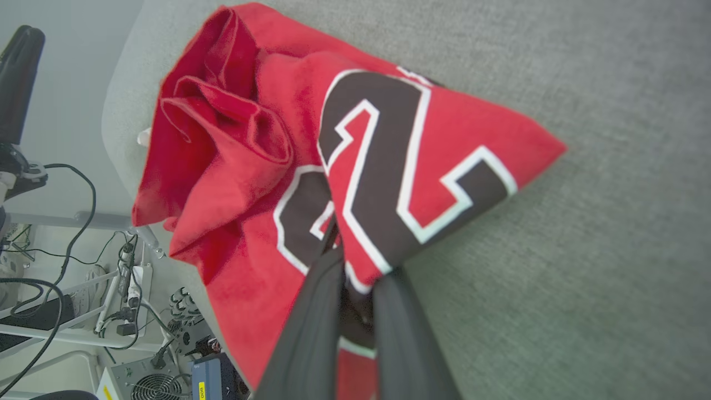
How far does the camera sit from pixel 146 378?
70.8 cm

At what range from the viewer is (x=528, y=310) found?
0.094 meters

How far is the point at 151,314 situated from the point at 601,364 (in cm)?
111.8

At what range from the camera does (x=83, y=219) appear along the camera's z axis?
2.918ft

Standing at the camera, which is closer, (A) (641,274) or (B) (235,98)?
(A) (641,274)

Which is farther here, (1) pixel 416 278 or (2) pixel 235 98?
(2) pixel 235 98

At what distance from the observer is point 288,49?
6.27 inches

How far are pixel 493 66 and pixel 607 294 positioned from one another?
0.307 feet

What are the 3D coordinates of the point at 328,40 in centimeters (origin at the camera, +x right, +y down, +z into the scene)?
(-1.4, -8.7, 15.2)

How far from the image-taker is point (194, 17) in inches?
10.66

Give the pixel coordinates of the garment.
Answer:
(249,233)

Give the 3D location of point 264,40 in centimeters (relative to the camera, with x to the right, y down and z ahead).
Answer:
(-5.4, -9.5, 16.4)

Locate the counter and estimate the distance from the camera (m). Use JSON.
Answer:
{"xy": [582, 250], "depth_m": 0.089}

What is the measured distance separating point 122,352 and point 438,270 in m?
1.183

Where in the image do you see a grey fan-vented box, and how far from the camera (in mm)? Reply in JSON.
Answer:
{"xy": [149, 384], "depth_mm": 700}

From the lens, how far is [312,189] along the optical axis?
13.5 centimetres

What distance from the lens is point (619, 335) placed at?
8.1cm

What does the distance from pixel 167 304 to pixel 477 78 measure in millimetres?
1061

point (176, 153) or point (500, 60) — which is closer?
point (500, 60)

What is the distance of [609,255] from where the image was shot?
0.085 metres
